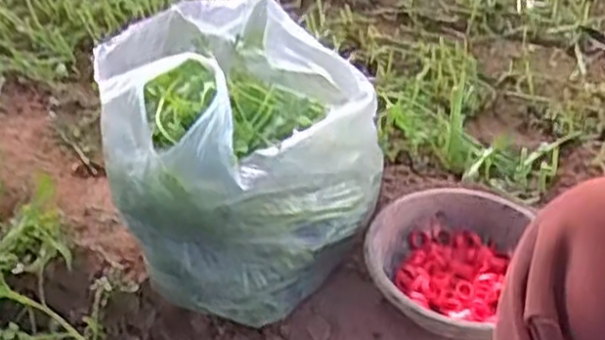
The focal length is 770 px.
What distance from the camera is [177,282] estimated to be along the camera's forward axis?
79.5 cm

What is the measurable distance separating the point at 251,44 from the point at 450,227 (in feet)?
1.01

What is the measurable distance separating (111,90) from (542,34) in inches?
34.93

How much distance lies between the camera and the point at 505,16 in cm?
141.1

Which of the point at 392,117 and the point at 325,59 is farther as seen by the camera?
the point at 392,117

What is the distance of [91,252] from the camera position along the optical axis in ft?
2.90

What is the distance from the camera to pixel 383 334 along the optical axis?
2.558 ft

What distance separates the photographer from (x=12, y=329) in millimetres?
839

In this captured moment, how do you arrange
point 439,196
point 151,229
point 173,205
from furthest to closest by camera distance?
point 439,196
point 151,229
point 173,205

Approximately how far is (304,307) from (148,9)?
0.81 m

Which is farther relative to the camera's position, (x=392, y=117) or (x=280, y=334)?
(x=392, y=117)

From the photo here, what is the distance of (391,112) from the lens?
1.12 m

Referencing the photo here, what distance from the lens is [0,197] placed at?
0.95 metres

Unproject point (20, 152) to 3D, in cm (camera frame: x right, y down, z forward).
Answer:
(-38.1, -2.3, 104.4)

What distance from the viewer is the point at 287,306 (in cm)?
80.2

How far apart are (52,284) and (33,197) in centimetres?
12.6

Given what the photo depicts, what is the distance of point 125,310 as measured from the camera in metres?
0.85

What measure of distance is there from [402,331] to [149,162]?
304mm

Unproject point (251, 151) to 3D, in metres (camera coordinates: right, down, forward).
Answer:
(-0.047, -0.017, 0.712)

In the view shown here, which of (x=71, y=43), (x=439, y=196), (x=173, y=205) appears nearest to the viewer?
(x=173, y=205)

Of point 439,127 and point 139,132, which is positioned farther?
point 439,127

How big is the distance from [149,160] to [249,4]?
0.24 meters

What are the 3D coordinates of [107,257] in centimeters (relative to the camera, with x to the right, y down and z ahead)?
(-22.5, 10.1, 88.9)
